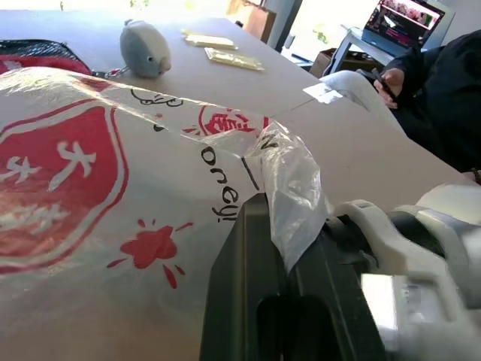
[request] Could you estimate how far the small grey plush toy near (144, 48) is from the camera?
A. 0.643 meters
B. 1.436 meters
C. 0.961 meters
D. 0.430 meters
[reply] D. 0.430 meters
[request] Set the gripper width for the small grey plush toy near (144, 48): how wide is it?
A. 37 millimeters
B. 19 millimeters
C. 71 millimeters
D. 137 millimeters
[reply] C. 71 millimeters
